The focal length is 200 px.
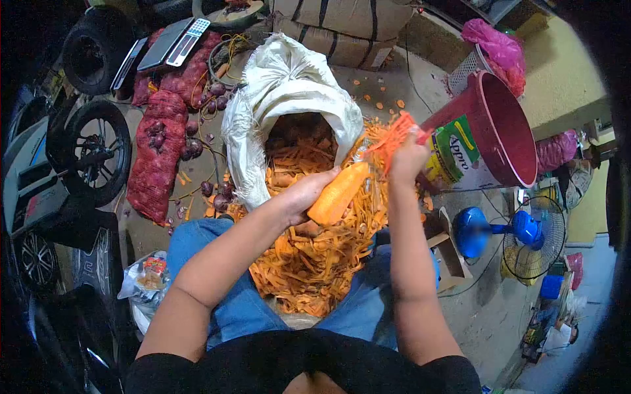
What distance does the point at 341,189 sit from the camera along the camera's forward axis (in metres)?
0.280

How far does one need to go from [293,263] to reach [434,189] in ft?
2.588

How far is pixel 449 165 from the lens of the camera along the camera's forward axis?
645mm

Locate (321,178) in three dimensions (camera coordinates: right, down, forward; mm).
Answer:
(12, -32, 280)

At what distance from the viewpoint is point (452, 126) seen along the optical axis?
1.782 feet

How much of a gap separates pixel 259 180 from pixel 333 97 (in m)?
0.330

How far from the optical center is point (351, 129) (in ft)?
1.717

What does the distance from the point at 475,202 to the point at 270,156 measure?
114.1 cm

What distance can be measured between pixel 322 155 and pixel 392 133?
1.321ft

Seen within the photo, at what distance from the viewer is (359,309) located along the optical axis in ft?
1.196

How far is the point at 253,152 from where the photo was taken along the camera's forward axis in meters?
0.607

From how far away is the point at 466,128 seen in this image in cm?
48.5

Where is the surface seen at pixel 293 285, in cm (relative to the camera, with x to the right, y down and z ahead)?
(-6.6, 27.3, 61.7)

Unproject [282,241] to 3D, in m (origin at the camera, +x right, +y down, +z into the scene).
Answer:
(-0.094, 0.124, 0.605)

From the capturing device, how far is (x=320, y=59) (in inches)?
19.66

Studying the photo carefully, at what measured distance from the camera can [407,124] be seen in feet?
0.993

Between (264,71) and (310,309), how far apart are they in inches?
35.24
